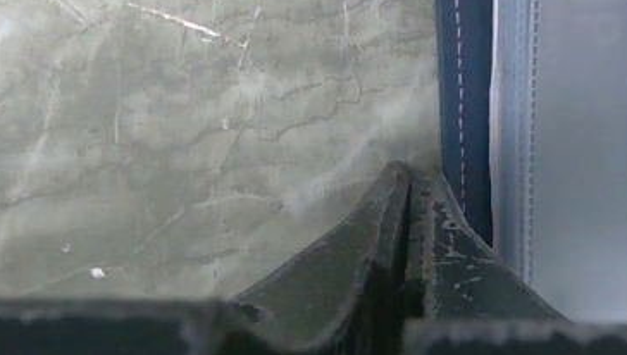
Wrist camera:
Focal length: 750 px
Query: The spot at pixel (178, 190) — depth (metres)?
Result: roughly 0.151 m
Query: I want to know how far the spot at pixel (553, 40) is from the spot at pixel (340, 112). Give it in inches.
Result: roughly 1.7 in
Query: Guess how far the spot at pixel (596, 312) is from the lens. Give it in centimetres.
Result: roughly 15.0 cm
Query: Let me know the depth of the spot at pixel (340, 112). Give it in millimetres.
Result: roughly 148 mm
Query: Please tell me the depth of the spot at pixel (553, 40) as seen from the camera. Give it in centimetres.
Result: roughly 13.2 cm
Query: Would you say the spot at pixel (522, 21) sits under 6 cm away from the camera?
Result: no
